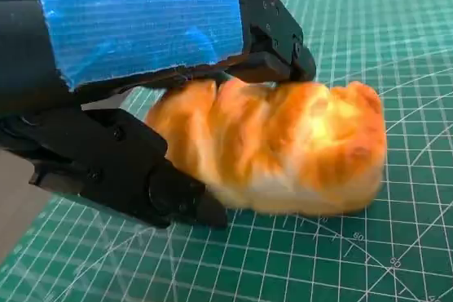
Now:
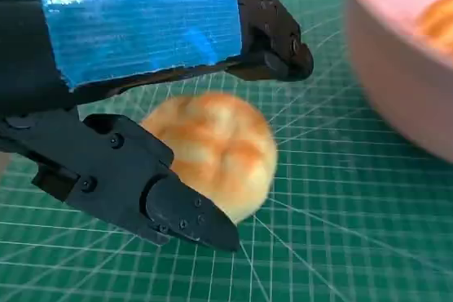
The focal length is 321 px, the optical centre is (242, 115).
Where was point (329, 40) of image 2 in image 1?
[439, 132]
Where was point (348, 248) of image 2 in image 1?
out of view
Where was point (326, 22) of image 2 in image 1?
[429, 97]
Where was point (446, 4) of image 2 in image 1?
out of view
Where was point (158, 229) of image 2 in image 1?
on the gripper
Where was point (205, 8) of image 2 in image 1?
moved
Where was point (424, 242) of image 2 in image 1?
out of view
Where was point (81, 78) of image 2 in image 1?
on the gripper
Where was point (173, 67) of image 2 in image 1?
on the gripper
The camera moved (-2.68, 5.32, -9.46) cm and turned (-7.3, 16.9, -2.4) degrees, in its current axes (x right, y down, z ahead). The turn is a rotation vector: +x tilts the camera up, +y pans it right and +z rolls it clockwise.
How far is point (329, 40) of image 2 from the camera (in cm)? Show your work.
Same point in image 1: (439, 132)
Lens distortion: small
Corrected for the turn = (439, 132) rotated by (7.3, -16.9, 2.4) degrees = (326, 97)
Parallax in y = 97 - 40 = 57 px
Pixels from centre = 97 - 115 = -18 px
Depth = (focal length * move down - pixels from centre * move ahead) / parallax = (321 * 5.32 - (-18) * (-9.46)) / 57 = (1707.72 - 170.28) / 57 = 1537.44 / 57 = 27.0 cm
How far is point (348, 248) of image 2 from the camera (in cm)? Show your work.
Same point in image 1: out of view, so can't triangulate
Estimated depth: about 16.1 cm
